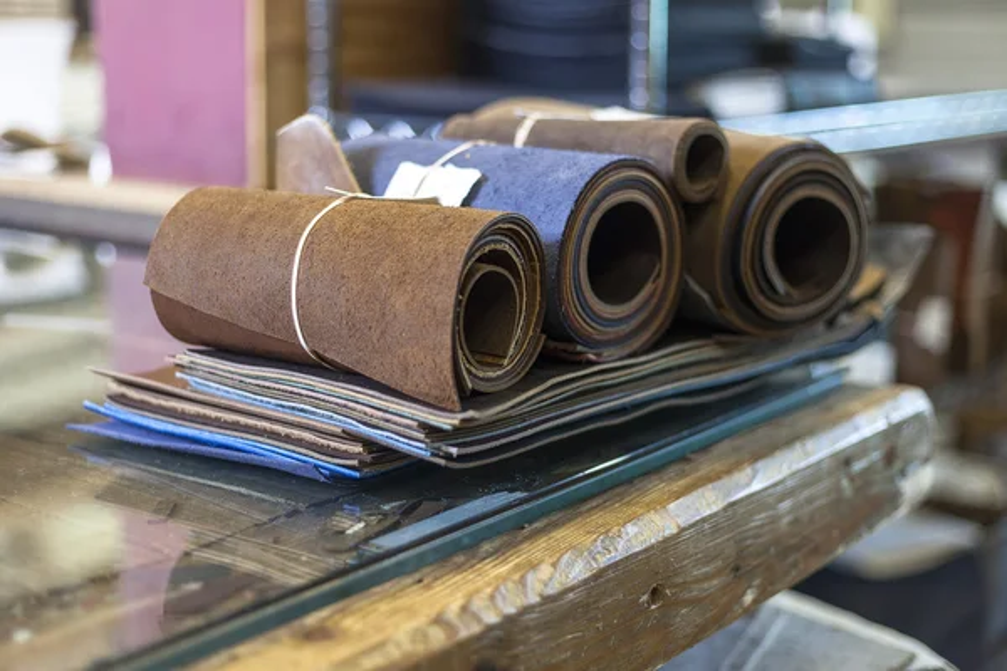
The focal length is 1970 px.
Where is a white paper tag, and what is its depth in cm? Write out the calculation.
Position in the image: (432, 183)
Endpoints: (388, 183), (474, 183)
Span in pixels = 474 - 388 = 86 px
Actual span ~ 6.2 cm
Depth = focal length * actual span / span in pixels = 1970 * 6.2 / 86 = 142.0 cm
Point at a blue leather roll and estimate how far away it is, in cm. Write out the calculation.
Position in the image: (574, 230)
Endpoints: (356, 140), (675, 301)
Span in pixels = sqrt((675 - 356)**2 + (301 - 140)**2) = 357 px
Actual span ~ 25.5 cm
Depth = focal length * actual span / span in pixels = 1970 * 25.5 / 357 = 140.7 cm
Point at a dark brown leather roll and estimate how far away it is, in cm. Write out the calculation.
Position in the image: (354, 286)
Endpoints: (150, 255), (542, 316)
Span in pixels = sqrt((542 - 150)**2 + (316 - 255)**2) = 397 px
Actual span ~ 26.1 cm
Depth = focal length * actual span / span in pixels = 1970 * 26.1 / 397 = 129.5 cm
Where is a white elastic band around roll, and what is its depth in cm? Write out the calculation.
Position in the image: (297, 270)
Endpoints: (301, 348), (333, 190)
Span in pixels = sqrt((333 - 301)**2 + (348 - 190)**2) = 161 px
Actual span ~ 10.6 cm
Depth = focal length * actual span / span in pixels = 1970 * 10.6 / 161 = 129.7 cm
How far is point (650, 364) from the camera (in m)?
1.428
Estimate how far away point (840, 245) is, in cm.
154.9
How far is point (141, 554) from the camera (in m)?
1.181
